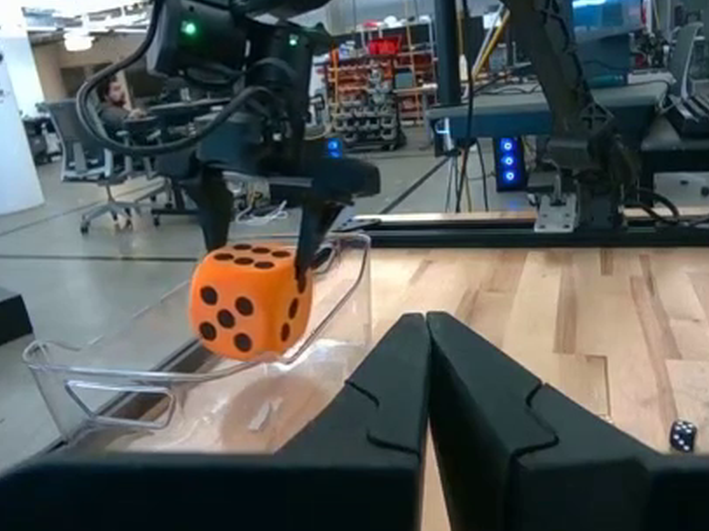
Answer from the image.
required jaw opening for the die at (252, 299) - 10.1 cm
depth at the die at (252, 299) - 45.8 cm
